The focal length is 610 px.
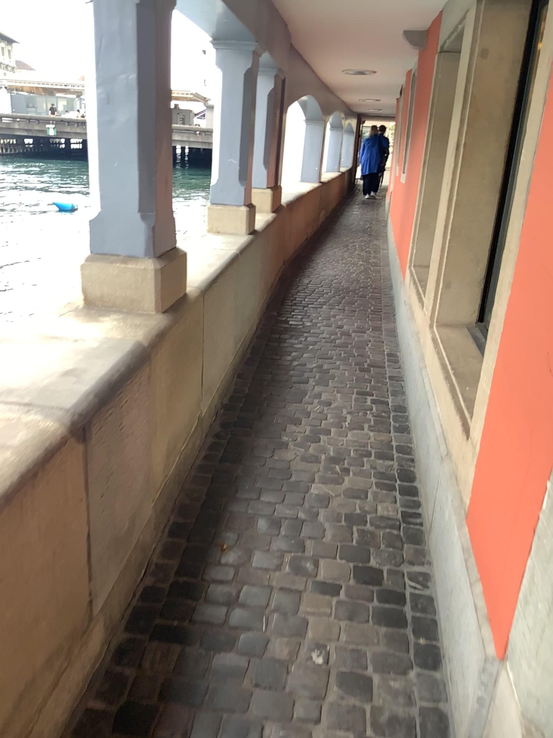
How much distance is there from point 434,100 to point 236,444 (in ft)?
9.02

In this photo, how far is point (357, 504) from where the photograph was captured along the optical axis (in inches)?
93.2

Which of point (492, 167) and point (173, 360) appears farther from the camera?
point (492, 167)

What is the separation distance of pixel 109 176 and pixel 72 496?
112cm

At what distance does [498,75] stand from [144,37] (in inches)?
58.8

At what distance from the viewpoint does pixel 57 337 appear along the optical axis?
1806 millimetres

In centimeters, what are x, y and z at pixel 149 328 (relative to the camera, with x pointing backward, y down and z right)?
(-194, -10, -40)

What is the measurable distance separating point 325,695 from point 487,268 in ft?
5.71

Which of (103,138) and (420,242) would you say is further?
(420,242)

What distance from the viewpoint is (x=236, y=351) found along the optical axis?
12.4 feet

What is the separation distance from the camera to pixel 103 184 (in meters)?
2.01

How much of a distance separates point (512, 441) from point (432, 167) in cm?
303

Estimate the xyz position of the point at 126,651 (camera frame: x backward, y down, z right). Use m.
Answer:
(-1.68, 0.80, -0.41)

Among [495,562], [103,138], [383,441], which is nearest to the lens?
[495,562]

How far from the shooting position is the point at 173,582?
75.7 inches

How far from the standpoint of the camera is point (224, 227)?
12.6 ft

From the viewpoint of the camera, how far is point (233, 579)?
1.94 m

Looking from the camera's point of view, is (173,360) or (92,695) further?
(173,360)

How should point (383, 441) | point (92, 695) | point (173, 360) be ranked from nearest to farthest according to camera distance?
1. point (92, 695)
2. point (173, 360)
3. point (383, 441)

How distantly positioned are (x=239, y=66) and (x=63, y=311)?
2301 mm

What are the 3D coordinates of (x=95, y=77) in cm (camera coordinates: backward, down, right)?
(-192, -89, -57)

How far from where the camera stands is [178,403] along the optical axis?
7.87ft

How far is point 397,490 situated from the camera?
2.48m
